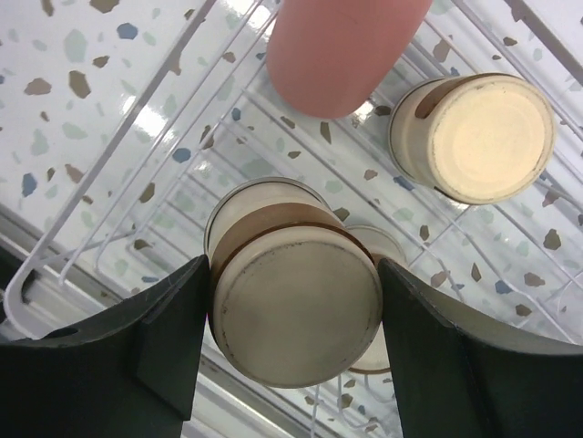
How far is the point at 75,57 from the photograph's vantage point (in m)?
0.278

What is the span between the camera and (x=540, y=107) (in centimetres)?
17.4

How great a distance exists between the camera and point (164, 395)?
0.095 m

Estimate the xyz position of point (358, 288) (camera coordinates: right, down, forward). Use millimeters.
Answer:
(21, 23, 128)

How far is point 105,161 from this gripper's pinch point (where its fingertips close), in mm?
123

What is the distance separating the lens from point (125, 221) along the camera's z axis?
312 mm

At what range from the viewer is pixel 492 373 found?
6.2 cm

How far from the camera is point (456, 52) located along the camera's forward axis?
271mm

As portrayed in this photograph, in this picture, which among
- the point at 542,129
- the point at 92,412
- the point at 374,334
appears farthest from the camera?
the point at 542,129

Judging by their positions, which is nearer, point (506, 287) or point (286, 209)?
point (286, 209)

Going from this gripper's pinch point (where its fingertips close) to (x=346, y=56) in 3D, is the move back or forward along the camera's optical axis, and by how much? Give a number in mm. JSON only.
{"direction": "forward", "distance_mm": 26}

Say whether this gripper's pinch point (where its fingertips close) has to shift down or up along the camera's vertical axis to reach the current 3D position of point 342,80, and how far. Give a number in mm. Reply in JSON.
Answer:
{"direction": "up", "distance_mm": 96}

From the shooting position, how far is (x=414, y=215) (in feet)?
1.002

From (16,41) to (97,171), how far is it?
180mm

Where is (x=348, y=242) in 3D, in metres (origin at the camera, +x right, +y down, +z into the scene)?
(0.017, 0.006, 0.125)

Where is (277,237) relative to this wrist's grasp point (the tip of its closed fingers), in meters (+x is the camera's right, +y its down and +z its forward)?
(-0.006, -0.013, -0.027)

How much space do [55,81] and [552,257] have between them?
1.453ft

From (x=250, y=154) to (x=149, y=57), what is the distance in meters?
0.107

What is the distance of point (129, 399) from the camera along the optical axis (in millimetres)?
76

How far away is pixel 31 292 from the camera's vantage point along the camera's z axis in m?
0.331

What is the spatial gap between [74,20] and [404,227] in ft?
1.012

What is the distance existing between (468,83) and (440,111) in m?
0.019

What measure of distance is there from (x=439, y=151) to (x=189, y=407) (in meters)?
0.159

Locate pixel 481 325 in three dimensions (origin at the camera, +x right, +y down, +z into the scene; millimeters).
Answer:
(41, 23, 80)

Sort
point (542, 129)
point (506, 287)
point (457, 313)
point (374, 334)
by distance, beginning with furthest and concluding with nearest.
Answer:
point (506, 287) > point (542, 129) > point (374, 334) > point (457, 313)

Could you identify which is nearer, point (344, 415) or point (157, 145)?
point (157, 145)
